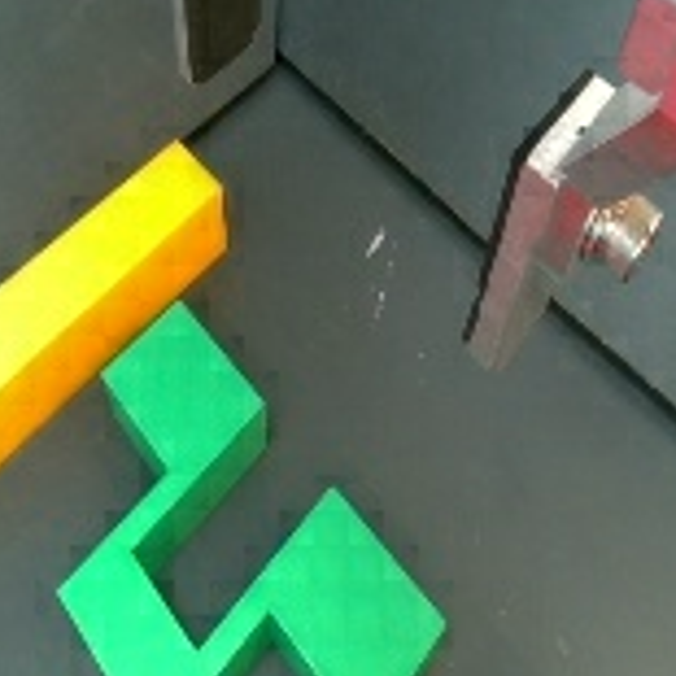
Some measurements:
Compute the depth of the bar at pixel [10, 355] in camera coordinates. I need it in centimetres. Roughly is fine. 29
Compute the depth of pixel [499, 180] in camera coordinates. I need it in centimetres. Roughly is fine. 37
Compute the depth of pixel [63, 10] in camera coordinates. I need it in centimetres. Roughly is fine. 33
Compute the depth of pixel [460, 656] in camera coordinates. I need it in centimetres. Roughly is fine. 28
